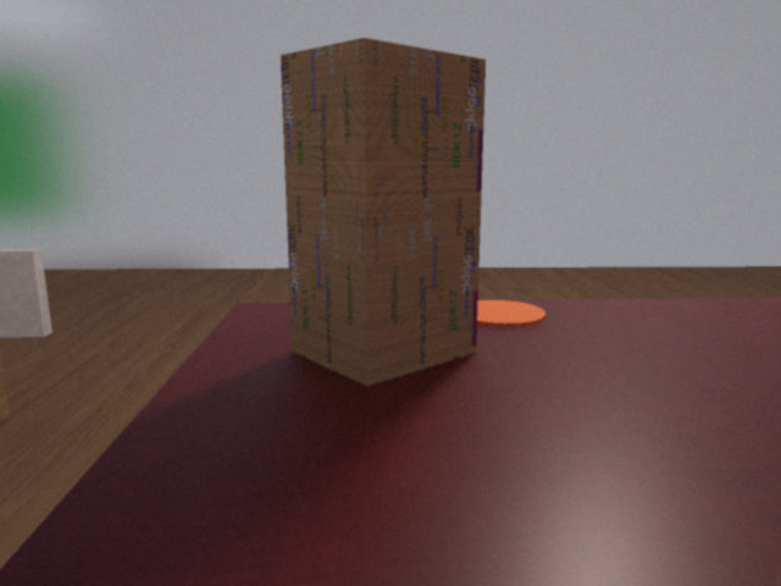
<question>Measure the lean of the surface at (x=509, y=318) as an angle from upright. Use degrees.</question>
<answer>Approximately 89°.</answer>
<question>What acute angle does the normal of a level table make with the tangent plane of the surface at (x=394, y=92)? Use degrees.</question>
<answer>Approximately 0°.</answer>
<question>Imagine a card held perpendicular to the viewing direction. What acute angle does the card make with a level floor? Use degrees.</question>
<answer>Approximately 77°.</answer>
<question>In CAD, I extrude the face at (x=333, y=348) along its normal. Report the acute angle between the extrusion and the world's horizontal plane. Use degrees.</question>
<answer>Approximately 0°.</answer>
